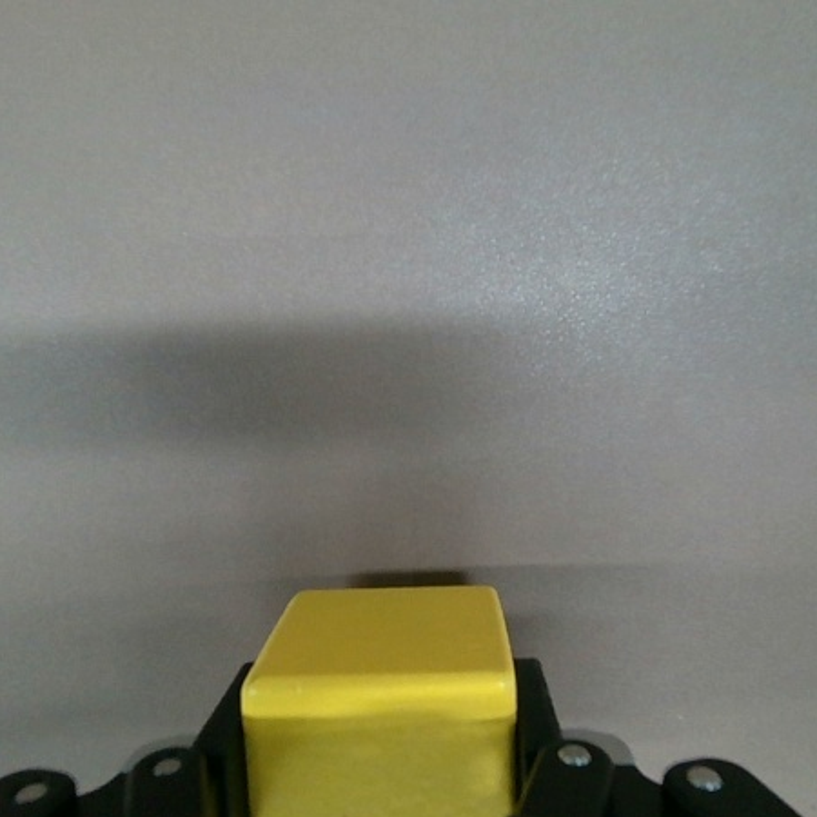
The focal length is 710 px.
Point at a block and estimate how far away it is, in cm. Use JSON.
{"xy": [378, 708], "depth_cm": 12.4}
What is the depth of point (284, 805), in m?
0.13
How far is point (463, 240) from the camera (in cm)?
17.0
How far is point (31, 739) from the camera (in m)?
0.19
